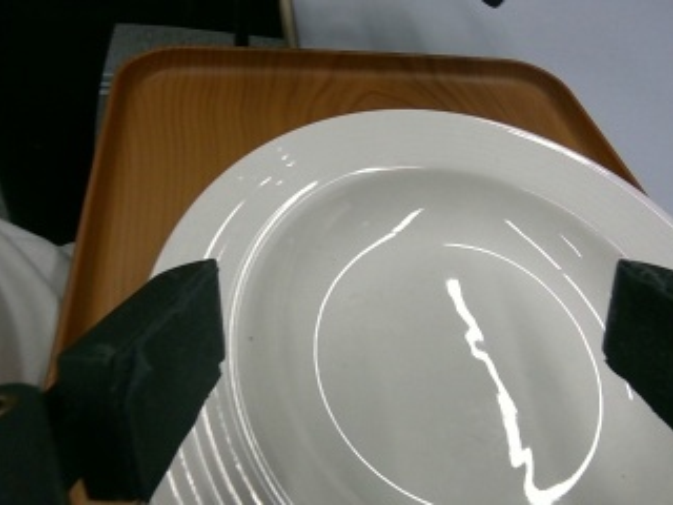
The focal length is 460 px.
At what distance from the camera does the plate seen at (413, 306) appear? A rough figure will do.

About 186 millimeters.

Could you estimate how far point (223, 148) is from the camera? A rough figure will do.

About 230 millimeters.

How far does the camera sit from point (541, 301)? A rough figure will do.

About 193 millimeters.

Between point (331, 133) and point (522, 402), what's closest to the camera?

Point (522, 402).

